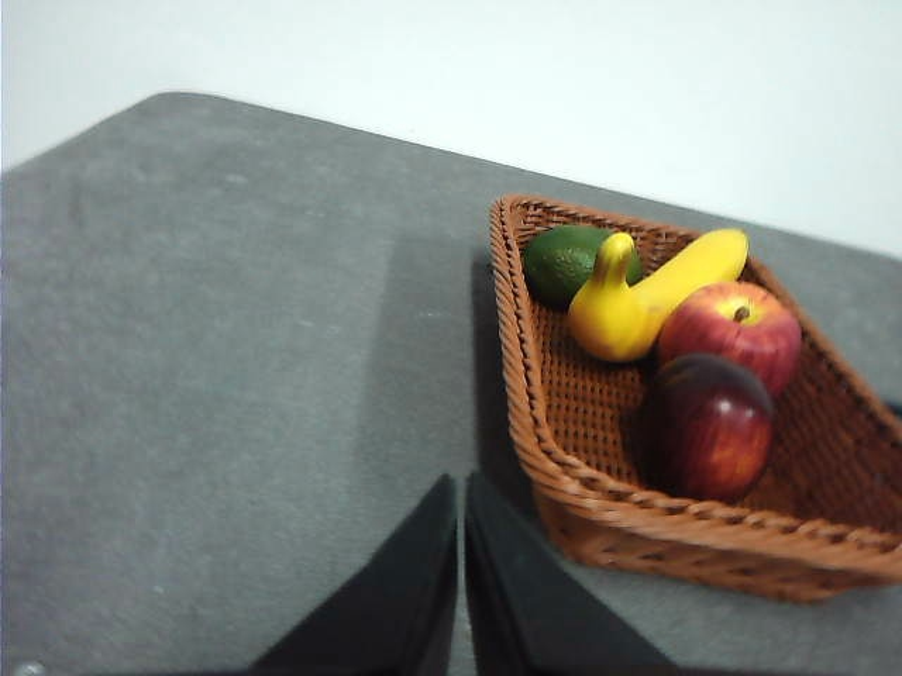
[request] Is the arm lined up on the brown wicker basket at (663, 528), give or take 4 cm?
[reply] no
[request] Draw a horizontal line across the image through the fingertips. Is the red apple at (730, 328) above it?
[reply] yes
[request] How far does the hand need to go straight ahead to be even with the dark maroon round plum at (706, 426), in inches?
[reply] 5.3
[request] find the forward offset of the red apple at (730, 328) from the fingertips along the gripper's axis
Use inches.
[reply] 8.0
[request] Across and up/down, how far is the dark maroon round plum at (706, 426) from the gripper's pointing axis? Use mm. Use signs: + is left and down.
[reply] -102, 58
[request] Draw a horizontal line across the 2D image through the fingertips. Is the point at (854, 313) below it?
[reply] no
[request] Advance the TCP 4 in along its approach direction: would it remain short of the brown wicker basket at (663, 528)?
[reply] no
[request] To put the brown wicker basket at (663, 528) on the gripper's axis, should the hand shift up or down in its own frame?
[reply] down
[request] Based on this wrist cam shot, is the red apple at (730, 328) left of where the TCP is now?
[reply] no
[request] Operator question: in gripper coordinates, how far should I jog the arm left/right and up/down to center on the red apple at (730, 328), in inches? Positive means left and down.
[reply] -5.4, 1.5
